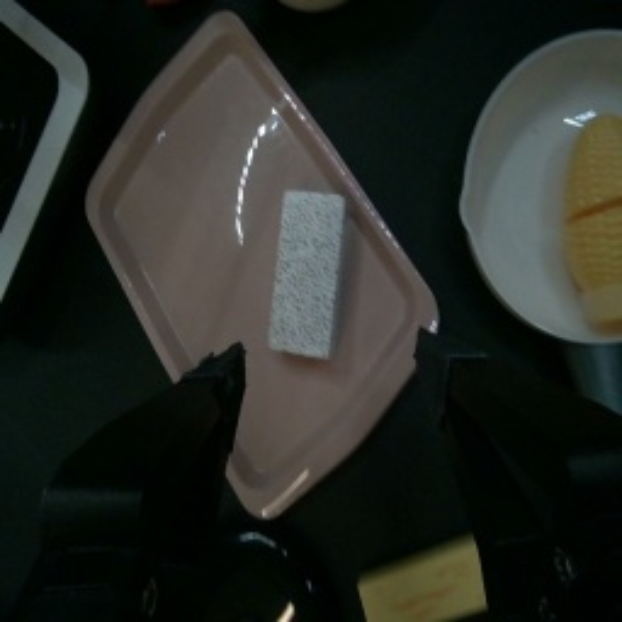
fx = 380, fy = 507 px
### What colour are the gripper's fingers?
The gripper's fingers are black.

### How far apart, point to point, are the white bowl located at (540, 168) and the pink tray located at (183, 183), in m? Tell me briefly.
roughly 0.225 m

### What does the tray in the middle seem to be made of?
Shiny, smooth plastic

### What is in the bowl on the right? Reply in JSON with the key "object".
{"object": "corn cob"}

